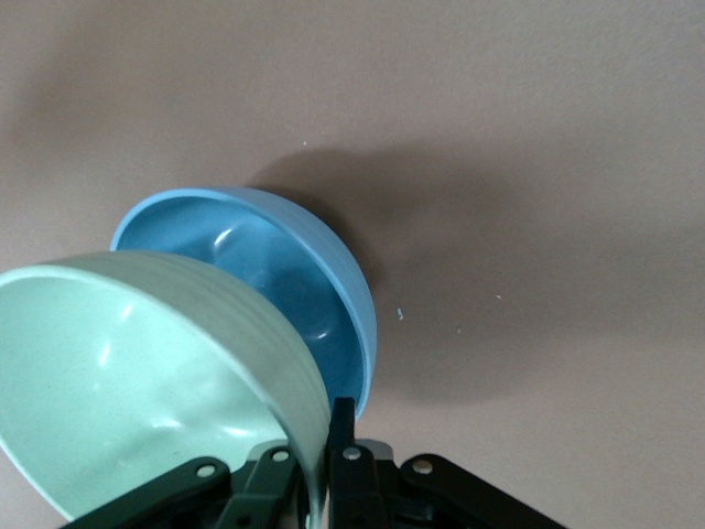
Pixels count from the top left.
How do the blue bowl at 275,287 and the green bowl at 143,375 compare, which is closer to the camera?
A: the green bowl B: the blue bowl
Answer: A
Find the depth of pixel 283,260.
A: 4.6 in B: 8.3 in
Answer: B
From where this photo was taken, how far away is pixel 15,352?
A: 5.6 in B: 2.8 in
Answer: A
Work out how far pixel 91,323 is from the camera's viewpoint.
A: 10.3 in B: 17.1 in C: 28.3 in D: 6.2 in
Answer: D
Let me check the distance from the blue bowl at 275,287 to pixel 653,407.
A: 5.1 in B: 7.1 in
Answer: B
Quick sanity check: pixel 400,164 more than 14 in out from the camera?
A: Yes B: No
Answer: B
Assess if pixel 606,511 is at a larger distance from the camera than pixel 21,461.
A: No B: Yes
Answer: B
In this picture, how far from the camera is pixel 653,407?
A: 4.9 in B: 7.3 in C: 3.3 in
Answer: B
